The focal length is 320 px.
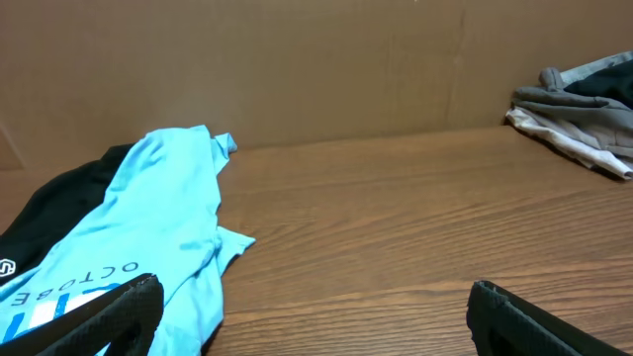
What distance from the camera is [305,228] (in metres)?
0.40

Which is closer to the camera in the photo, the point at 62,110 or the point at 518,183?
the point at 518,183

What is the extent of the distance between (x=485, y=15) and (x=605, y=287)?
1.617ft

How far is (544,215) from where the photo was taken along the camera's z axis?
40.5cm

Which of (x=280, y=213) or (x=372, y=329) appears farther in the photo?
(x=280, y=213)

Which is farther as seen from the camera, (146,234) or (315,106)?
(315,106)

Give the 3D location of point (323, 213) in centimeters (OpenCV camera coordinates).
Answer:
(0.8, 4.5, 42.5)

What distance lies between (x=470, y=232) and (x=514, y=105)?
0.44 m

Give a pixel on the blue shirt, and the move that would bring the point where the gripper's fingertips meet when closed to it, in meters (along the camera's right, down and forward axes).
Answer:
[158,227], offset (-0.190, 0.025, 0.288)

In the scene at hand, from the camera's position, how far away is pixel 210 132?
0.59 meters

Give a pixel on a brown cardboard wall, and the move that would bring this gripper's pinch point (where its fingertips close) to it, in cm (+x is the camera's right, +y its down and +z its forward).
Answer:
(296, 68), offset (-3.8, -22.8, 46.9)

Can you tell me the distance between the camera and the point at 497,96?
2.203 ft

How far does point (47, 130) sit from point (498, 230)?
2.341 ft

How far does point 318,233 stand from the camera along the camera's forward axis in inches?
15.28

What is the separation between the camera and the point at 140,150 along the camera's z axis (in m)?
0.48

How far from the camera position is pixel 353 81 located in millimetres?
595

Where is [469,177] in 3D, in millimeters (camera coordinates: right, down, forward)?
(233, -2, 494)

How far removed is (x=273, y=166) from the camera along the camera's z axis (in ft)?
1.79

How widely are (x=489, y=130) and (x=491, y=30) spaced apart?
0.625ft
